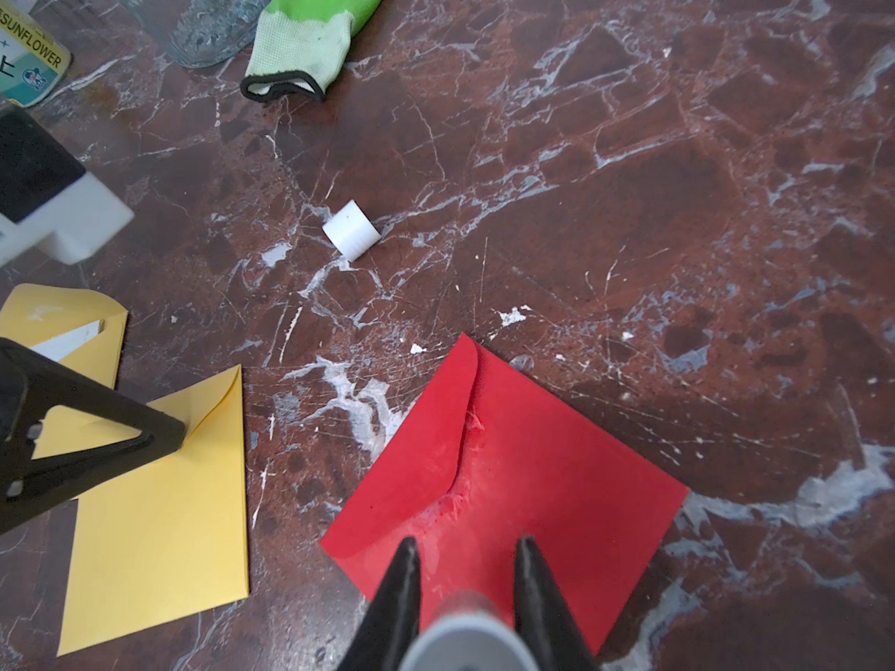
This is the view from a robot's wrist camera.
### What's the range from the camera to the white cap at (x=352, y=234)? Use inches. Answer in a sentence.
The z-distance from the camera to the white cap at (x=352, y=234) is 8 inches.

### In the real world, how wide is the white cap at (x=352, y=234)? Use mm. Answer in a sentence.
From the image, the width of the white cap at (x=352, y=234) is estimated at 22 millimetres.

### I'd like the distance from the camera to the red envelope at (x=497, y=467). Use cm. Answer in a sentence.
The red envelope at (x=497, y=467) has a depth from the camera of 16 centimetres.

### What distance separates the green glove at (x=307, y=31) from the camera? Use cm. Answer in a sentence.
The camera is separated from the green glove at (x=307, y=31) by 29 centimetres.

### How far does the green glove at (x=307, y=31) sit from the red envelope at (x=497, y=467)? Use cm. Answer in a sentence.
A string stretched from the red envelope at (x=497, y=467) to the green glove at (x=307, y=31) would measure 33 centimetres.

